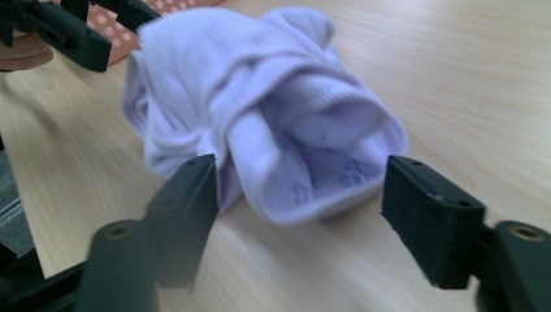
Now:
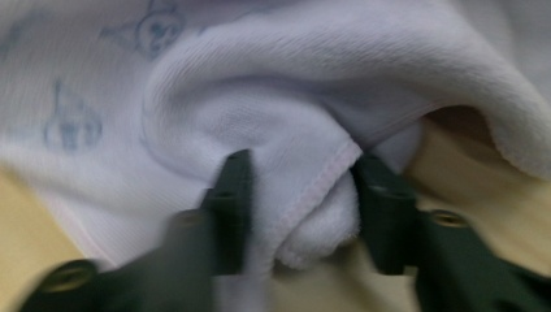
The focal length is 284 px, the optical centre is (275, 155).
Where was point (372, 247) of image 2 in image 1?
on the gripper
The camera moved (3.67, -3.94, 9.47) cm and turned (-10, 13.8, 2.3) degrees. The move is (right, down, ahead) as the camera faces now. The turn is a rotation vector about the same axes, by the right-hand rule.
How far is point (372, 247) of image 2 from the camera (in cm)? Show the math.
Same point in image 1: it moves with the camera, so can't triangulate
Depth ≈ 8.2 cm
